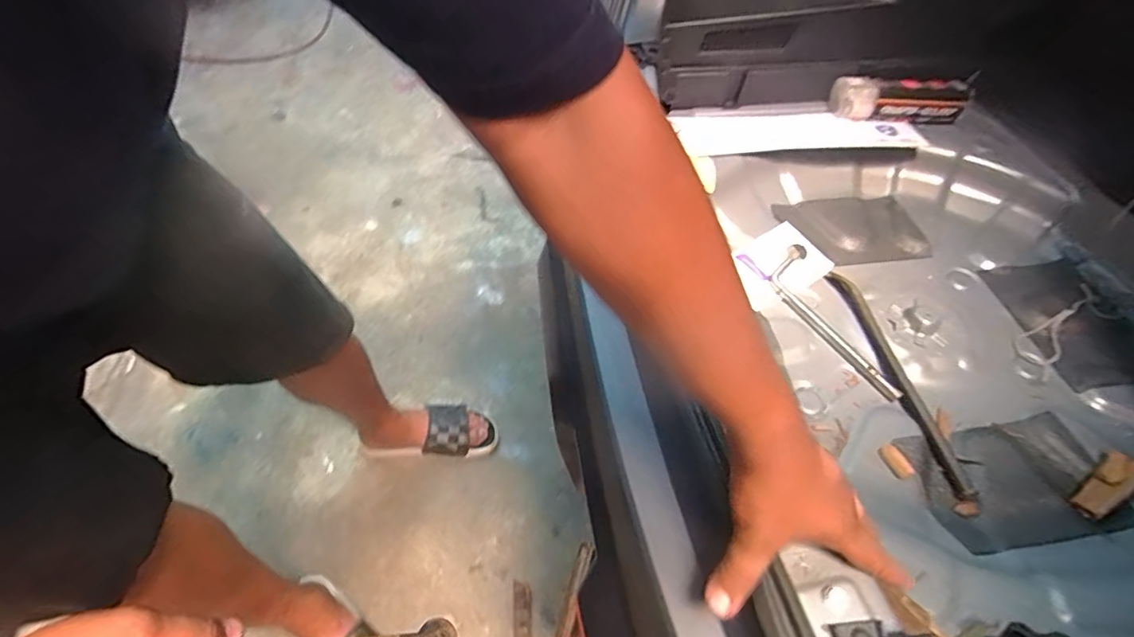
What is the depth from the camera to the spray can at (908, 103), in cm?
97.2
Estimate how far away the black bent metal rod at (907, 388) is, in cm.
73.3
